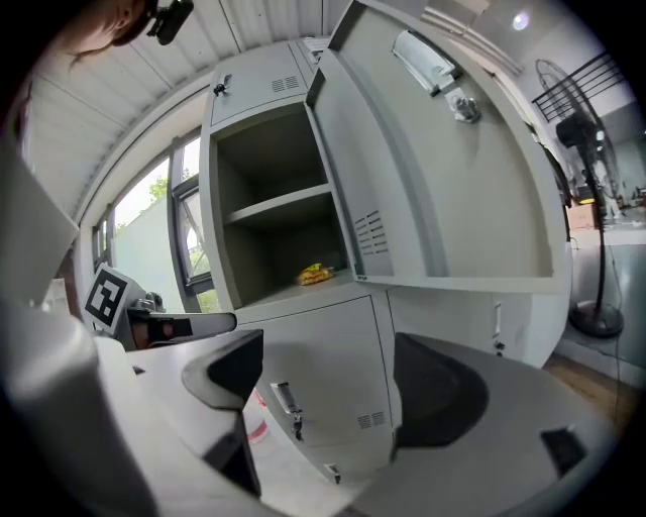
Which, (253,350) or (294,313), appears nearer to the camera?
(253,350)

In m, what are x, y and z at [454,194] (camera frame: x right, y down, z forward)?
(0.106, -0.054, 0.099)

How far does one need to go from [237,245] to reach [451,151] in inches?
16.87

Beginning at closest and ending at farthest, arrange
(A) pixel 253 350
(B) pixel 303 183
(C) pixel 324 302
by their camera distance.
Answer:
(A) pixel 253 350 → (C) pixel 324 302 → (B) pixel 303 183

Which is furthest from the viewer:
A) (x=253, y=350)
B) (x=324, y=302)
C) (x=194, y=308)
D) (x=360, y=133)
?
(x=194, y=308)

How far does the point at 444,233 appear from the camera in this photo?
0.116 meters

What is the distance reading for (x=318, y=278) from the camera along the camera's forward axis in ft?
1.221

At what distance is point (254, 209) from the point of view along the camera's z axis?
313 millimetres

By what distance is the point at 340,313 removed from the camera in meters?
0.261

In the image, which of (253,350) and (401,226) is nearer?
(253,350)

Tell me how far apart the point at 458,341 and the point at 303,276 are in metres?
0.412

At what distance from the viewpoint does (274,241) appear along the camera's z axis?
667 millimetres

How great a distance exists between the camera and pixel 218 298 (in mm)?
259

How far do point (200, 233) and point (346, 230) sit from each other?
1315 mm

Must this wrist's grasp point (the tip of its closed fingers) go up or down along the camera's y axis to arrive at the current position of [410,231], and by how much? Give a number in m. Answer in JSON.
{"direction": "up", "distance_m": 0.080}

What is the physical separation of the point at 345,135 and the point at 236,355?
11.19 inches

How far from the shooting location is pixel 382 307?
10.29 inches

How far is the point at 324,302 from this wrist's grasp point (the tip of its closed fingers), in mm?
156

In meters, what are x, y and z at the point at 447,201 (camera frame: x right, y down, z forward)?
(0.104, -0.050, 0.106)

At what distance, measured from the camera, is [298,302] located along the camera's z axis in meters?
0.261

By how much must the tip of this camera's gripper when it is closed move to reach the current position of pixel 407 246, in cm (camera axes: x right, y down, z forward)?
(9.1, -6.6, 4.2)

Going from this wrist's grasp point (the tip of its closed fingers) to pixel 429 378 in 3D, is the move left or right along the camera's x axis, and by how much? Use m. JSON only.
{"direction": "right", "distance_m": 0.049}

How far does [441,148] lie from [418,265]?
11.1 cm

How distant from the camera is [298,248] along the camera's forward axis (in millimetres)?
670

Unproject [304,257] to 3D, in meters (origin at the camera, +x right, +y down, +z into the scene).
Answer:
(-0.100, -0.004, 0.672)

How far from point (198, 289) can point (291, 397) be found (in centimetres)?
121.8

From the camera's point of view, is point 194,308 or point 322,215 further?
point 194,308
